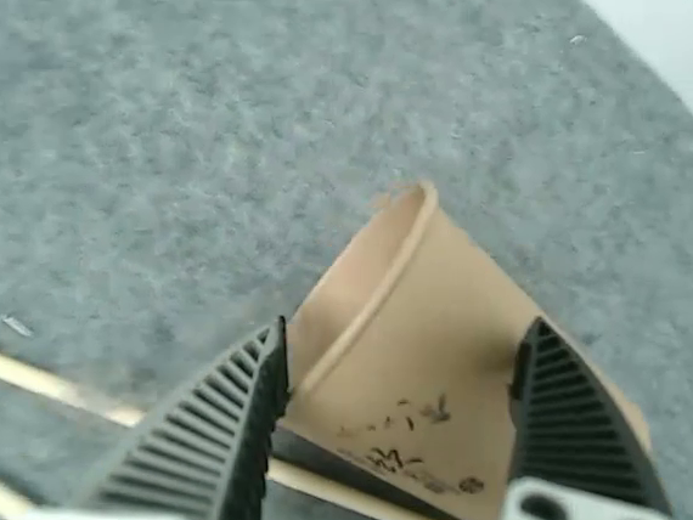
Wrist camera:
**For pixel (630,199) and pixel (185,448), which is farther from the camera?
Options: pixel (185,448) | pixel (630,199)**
pixel (630,199)

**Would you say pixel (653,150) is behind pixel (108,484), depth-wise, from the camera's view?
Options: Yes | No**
Yes

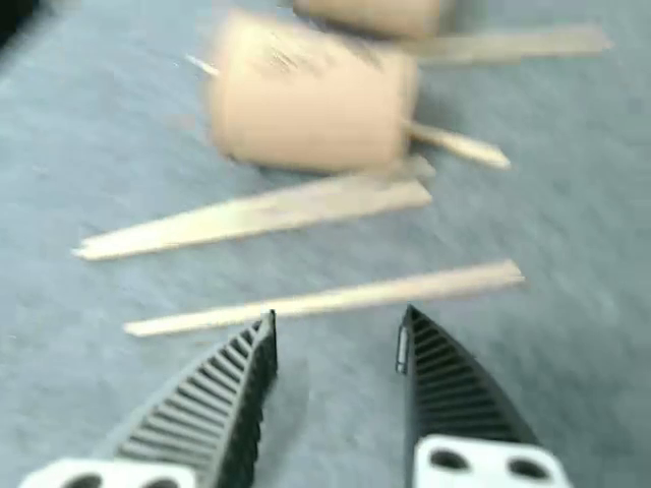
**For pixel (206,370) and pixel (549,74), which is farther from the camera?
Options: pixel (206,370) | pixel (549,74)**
pixel (549,74)

